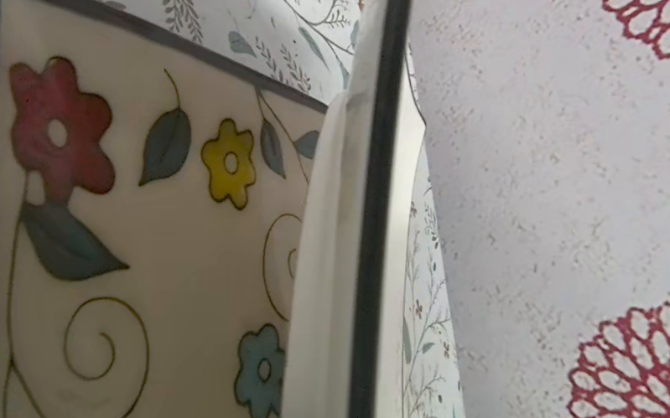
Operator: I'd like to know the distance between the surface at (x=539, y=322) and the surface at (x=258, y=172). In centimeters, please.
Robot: 38.8 cm
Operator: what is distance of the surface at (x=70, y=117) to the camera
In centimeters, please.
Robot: 16.7 cm
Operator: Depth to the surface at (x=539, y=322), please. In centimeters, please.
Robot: 54.6 cm
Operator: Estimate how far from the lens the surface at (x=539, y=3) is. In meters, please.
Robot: 0.540 m
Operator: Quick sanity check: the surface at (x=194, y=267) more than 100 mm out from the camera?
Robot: yep
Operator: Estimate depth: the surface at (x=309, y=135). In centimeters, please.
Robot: 28.6 cm
